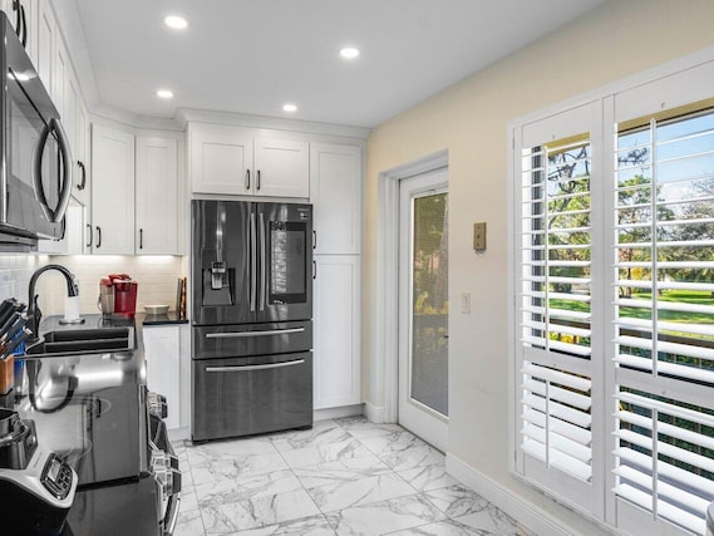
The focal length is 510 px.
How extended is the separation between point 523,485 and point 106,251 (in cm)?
313

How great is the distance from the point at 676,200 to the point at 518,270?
0.83m

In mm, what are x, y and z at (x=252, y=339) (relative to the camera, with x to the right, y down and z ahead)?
(-766, 525, 3693)

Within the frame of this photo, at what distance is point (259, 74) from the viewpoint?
294 centimetres

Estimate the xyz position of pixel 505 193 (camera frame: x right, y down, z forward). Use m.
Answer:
(0.77, -0.38, 2.66)

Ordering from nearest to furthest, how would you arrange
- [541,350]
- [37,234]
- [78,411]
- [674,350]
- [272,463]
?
[37,234] < [78,411] < [674,350] < [541,350] < [272,463]

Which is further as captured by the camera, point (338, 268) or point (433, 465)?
point (338, 268)

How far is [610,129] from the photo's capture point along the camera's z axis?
2.10 m

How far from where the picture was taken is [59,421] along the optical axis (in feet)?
4.14

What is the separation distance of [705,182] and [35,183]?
2.01m

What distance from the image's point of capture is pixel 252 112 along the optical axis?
3664mm

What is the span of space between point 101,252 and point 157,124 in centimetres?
106

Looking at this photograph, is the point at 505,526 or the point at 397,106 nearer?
the point at 505,526

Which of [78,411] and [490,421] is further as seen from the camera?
[490,421]

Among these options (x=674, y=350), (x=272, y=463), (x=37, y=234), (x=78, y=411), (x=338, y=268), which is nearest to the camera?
(x=37, y=234)

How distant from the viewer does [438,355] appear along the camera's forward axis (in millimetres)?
3676

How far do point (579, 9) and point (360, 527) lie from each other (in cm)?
259

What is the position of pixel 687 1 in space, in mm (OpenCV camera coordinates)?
(1173, -947, 1844)

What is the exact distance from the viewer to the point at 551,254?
243cm

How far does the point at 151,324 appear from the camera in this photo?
3519 mm

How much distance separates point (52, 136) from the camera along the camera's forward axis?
3.93 ft

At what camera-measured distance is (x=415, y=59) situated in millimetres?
2723

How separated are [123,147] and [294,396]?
2.26m
